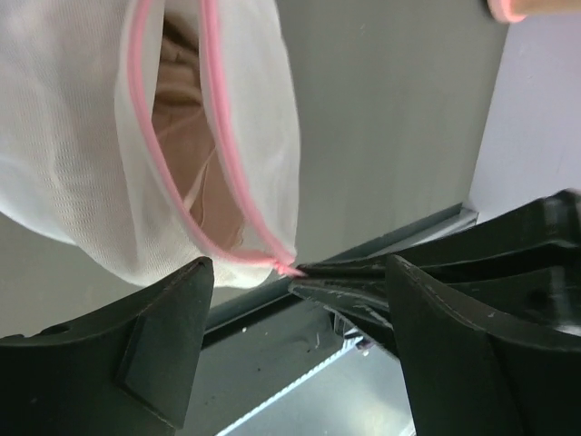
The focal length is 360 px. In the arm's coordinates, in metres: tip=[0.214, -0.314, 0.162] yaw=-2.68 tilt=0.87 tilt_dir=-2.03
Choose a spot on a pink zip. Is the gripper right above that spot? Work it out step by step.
Pink zip: pixel (281, 262)
Where the gripper would land: (263, 246)
Error right in the picture ~ 0.010 m
Error up in the picture ~ -0.013 m
Picture right, in the arm's axes = (cos(yaw), sin(yaw)) = (cos(-2.68), sin(-2.68)) = (-0.895, -0.445)
Picture up, in the arm's axes = (-sin(yaw), cos(yaw)) = (0.445, -0.895)
Move = error right * picture right + error up * picture up = 0.010 * (-0.895, -0.445) + (-0.013) * (0.445, -0.895) = (-0.015, 0.007) m
Goal = tip + move = (0.214, -0.314) + (-0.015, 0.007) = (0.199, -0.307) m
Distance to move = sqrt((-0.015)**2 + 0.007**2) = 0.017 m
Lined up (within 0.02 m)? 0.017 < 0.02, so yes
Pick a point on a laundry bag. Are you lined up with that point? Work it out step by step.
Laundry bag: pixel (150, 150)
Where the gripper would land: (263, 246)
Error right in the picture ~ -0.034 m
Error up in the picture ~ 0.045 m
Picture right, in the arm's axes = (cos(yaw), sin(yaw)) = (cos(-2.68), sin(-2.68)) = (-0.895, -0.445)
Picture up, in the arm's axes = (-sin(yaw), cos(yaw)) = (0.445, -0.895)
Move = error right * picture right + error up * picture up = -0.034 * (-0.895, -0.445) + 0.045 * (0.445, -0.895) = (0.050, -0.025) m
Goal = tip + move = (0.214, -0.314) + (0.050, -0.025) = (0.264, -0.339) m
Distance to move = sqrt(0.050**2 + (-0.025)**2) = 0.056 m
Lined up (within 0.02 m)? 0.056 >= 0.02, so no
